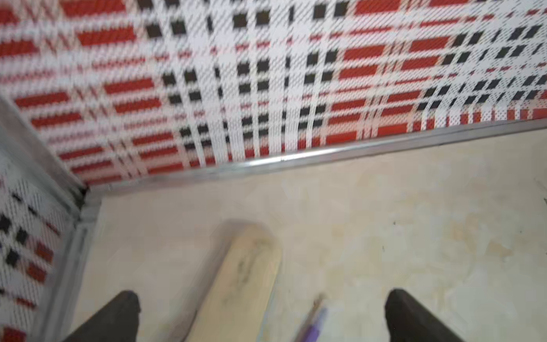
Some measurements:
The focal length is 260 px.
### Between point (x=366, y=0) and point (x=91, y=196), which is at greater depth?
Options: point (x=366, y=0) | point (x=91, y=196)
point (x=91, y=196)

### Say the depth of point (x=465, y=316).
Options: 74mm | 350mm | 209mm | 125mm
350mm

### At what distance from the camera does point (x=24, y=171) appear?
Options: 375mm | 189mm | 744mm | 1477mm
375mm

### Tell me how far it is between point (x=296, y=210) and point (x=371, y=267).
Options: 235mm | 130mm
130mm

